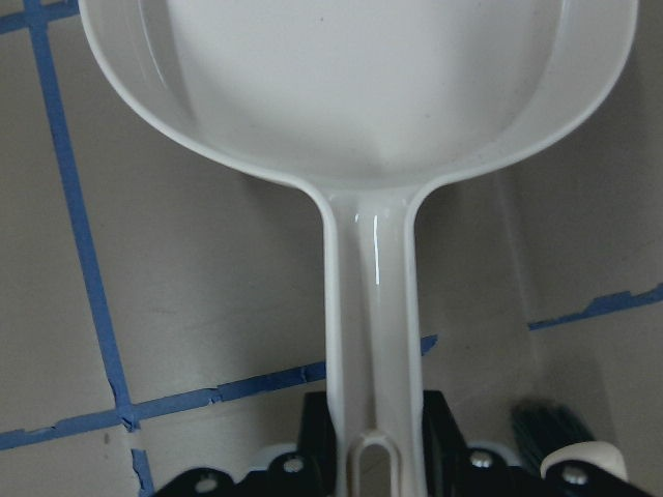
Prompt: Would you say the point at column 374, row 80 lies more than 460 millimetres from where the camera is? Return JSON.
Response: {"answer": false}

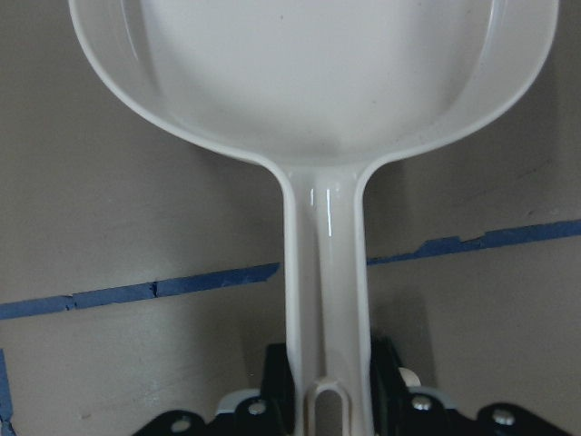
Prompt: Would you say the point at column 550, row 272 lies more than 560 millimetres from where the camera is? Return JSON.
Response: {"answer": false}

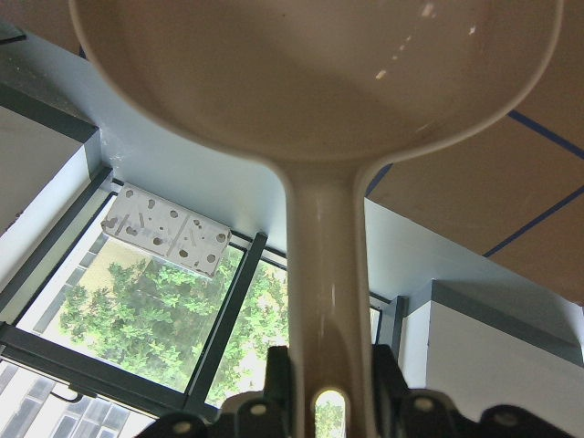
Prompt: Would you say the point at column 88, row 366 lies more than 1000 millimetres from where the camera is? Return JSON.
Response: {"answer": true}

